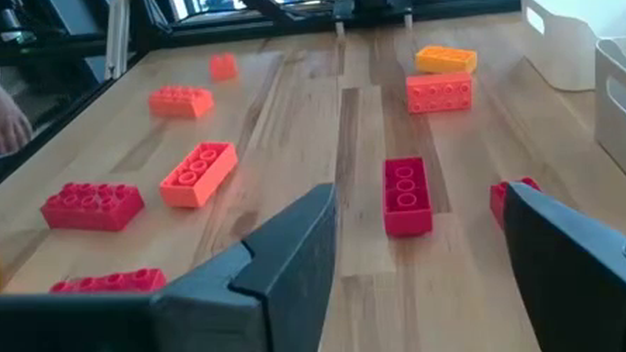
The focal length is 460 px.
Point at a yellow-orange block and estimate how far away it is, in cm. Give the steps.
Location: (438, 59)
Endpoints: (415, 59), (476, 59)
Size in the image = 476 - 415 = 61 px
Real size ≈ 7.0 cm
Distance = focal length * real size / size in the image = 460 * 7.0 / 61 = 52.8 cm
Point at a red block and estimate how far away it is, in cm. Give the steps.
Location: (90, 206)
Endpoints: (44, 205), (141, 208)
Size in the image = sqrt((141 - 44)^2 + (208 - 205)^2) = 97 px
Real size ≈ 7.2 cm
Distance = focal length * real size / size in the image = 460 * 7.2 / 97 = 34.1 cm
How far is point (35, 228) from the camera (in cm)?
35.3
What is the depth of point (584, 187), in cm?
33.5
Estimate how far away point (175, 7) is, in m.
0.803
